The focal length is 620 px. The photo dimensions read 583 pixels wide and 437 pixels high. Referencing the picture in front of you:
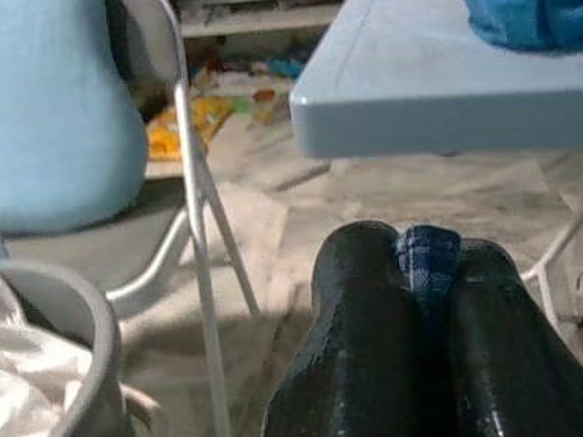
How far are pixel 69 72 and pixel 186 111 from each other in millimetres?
172

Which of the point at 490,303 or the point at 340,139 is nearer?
the point at 490,303

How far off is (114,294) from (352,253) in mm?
790

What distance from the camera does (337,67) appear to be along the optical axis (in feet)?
1.482

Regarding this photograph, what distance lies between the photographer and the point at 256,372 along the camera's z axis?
4.044 feet

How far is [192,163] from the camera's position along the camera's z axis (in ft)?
3.292

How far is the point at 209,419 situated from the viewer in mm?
1153

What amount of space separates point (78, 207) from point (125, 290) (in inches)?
8.10

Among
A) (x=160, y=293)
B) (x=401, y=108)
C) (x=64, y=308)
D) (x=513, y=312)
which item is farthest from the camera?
(x=160, y=293)

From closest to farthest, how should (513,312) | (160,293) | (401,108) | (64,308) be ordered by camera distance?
(513,312) → (401,108) → (64,308) → (160,293)

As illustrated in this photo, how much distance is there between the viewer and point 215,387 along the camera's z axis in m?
1.014

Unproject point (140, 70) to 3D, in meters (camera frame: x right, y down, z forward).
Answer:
(-0.232, -0.230, 1.005)

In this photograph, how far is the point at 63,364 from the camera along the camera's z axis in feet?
1.680

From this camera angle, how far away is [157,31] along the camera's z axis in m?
0.987

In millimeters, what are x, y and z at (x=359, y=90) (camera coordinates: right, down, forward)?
(46, -85, 411)

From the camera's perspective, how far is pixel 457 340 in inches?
2.72

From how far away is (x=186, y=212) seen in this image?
1.006 meters

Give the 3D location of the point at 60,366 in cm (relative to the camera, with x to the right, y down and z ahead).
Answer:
(-18.0, 11.6, 51.0)

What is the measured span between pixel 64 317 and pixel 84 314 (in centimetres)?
3.8

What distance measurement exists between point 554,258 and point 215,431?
0.710m

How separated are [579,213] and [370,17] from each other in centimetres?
69.1

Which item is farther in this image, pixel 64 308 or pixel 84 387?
pixel 64 308

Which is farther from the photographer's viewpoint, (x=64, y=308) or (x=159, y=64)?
(x=159, y=64)
